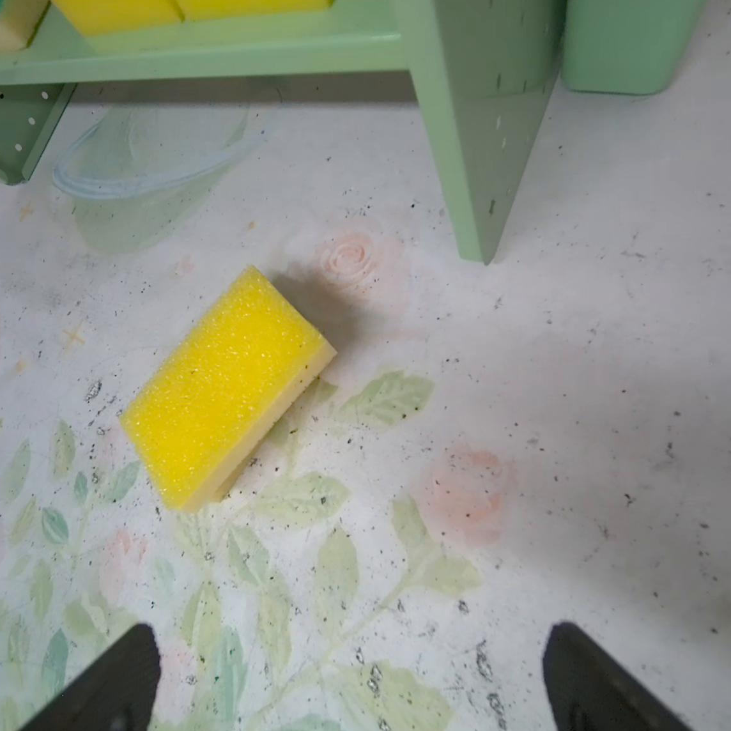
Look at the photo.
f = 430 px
Operator: Find the distance between the sponge near [250, 357] and the camera. I need it in millimeters. Roughly is fine. Just the number.
Robot: 226
Operator: wondering how long the sponge near [250, 357] is
I need it in millimeters. Roughly is fine. Just the number.
Robot: 114
